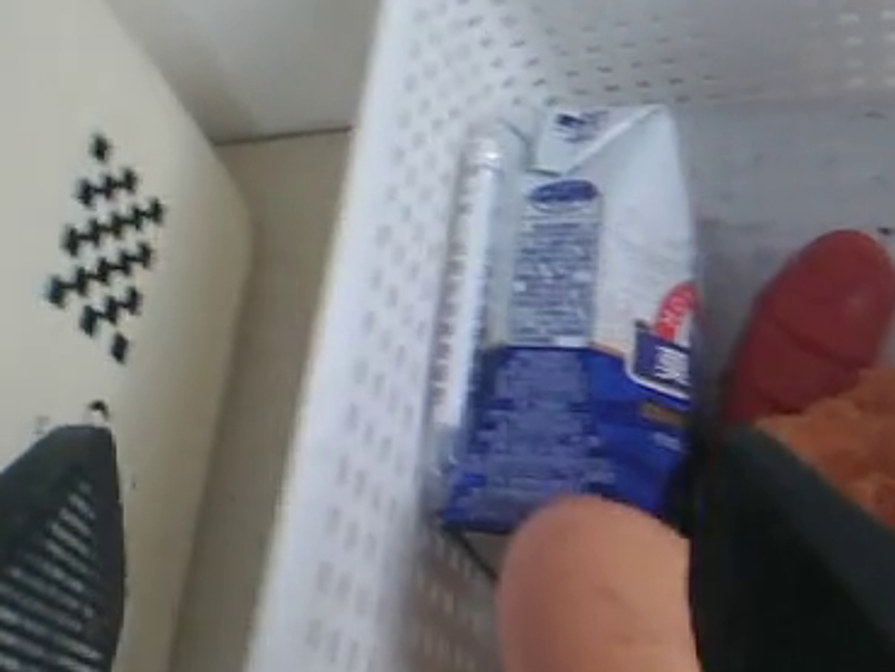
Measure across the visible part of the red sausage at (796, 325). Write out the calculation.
Actual size ≈ 2.8 cm
Endpoints: (752, 306), (879, 360)
Size in the image = sqrt((879 - 752)^2 + (360 - 306)^2) = 138 px
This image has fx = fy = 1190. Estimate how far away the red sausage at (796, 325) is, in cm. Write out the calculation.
Distance from the camera = focal length * actual size / size in the image = 1190 * 2.8 / 138 = 24.1 cm
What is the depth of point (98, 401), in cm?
27.1
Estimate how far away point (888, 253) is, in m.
0.284
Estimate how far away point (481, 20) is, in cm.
29.9
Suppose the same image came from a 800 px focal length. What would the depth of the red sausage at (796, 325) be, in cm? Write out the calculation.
Distance from the camera = focal length * actual size / size in the image = 800 * 2.8 / 138 = 16.2 cm
